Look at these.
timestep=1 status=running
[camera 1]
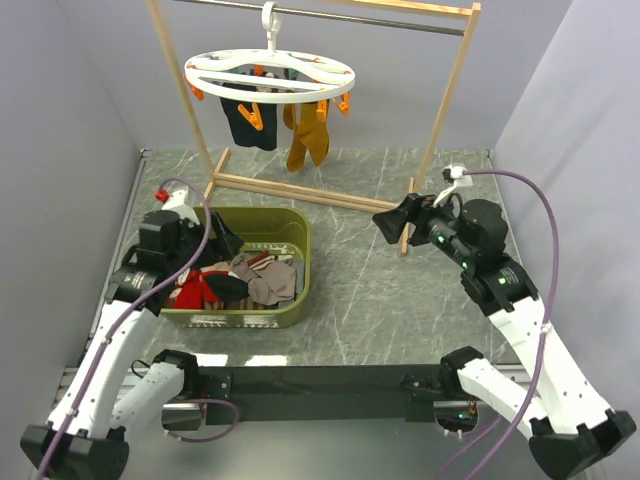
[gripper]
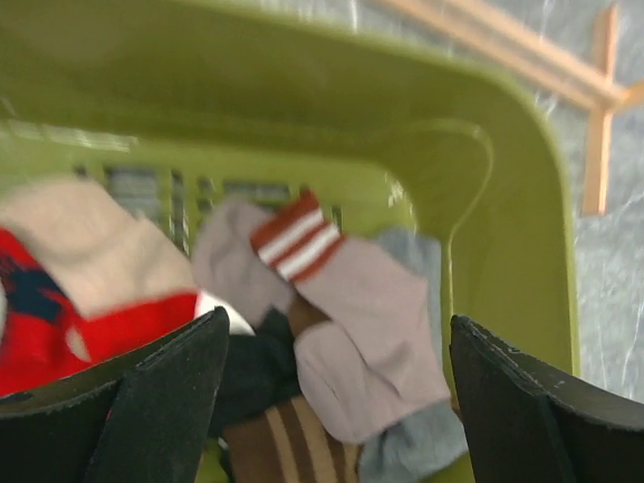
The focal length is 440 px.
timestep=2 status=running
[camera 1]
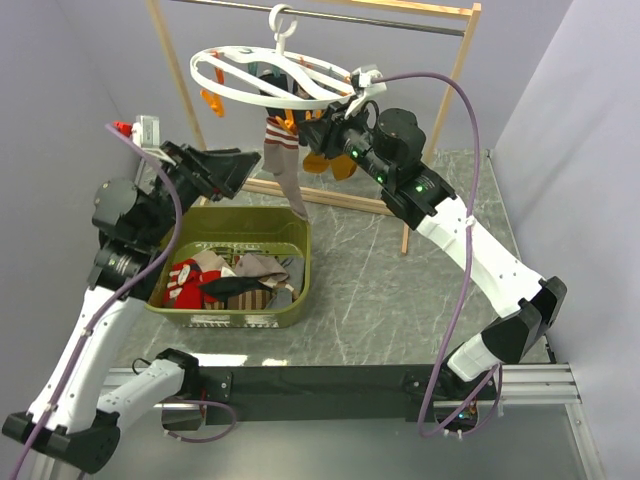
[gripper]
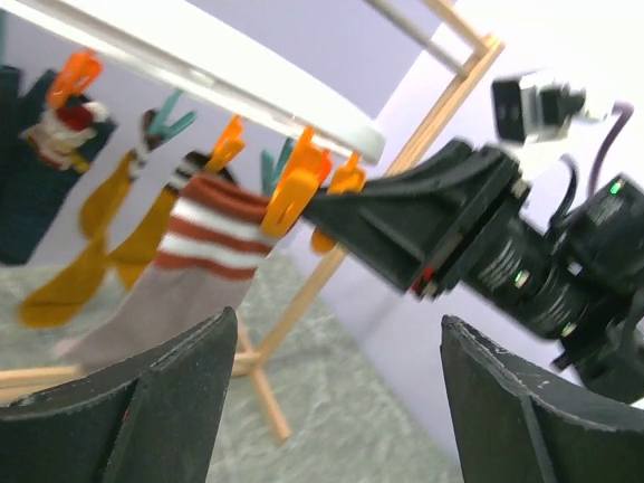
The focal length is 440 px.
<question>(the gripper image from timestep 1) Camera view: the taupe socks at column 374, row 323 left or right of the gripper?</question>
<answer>Right.</answer>
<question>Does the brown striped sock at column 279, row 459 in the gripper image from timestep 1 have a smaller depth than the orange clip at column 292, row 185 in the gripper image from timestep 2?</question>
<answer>Nope.</answer>
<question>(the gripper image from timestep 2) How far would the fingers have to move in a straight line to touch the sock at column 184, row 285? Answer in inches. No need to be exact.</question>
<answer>6 inches.</answer>
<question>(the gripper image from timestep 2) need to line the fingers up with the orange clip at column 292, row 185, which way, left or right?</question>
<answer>Left.</answer>
